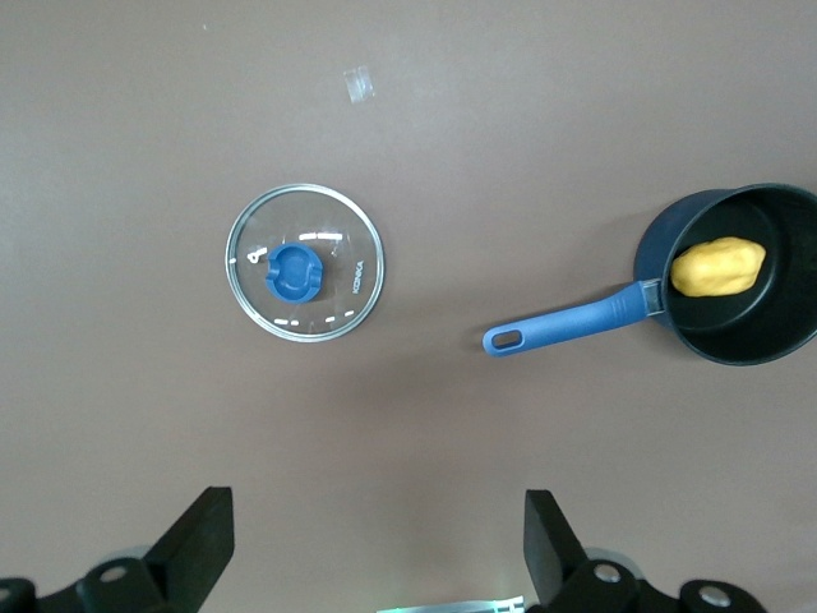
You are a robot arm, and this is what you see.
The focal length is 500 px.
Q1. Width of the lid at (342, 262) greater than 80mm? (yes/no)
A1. yes

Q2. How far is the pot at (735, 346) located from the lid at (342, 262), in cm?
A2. about 42.2cm

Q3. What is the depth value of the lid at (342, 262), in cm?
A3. about 53.8cm

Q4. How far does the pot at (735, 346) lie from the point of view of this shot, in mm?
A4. about 509mm

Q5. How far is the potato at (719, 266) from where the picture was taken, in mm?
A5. about 495mm

